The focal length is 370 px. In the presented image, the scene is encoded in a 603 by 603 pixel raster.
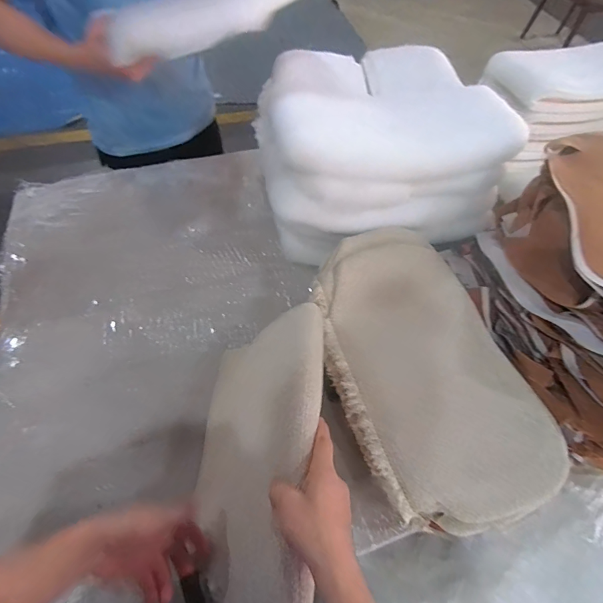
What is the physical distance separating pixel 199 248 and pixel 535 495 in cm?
77.3

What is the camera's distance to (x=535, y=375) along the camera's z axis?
63.2 centimetres

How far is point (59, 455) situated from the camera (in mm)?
621

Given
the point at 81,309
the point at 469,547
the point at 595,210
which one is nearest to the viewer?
the point at 595,210

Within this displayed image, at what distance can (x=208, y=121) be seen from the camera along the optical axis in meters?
1.088

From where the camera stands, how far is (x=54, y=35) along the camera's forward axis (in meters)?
0.796

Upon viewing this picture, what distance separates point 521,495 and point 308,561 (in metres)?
0.324

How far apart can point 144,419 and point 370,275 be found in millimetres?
484

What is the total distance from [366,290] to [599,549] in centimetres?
54.3

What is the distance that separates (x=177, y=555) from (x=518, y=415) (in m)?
0.531

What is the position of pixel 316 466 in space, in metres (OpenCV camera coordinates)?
(0.017, 0.190, 0.429)

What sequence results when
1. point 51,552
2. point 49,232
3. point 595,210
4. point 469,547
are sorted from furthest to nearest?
point 49,232, point 469,547, point 595,210, point 51,552

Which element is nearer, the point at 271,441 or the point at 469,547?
the point at 271,441

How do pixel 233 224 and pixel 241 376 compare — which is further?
pixel 233 224

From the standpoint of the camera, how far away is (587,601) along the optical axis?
1.976ft

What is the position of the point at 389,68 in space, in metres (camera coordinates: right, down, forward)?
(0.203, -0.539, 0.860)

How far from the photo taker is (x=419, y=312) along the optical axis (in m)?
0.677

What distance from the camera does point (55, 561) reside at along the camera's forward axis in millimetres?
386

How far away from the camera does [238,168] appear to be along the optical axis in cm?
105.6

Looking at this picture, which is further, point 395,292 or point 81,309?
point 81,309

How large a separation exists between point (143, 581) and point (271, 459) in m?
0.227

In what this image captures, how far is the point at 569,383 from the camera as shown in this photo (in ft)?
1.931

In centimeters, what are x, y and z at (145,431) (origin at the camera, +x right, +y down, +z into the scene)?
(-27.2, 22.7, 65.0)
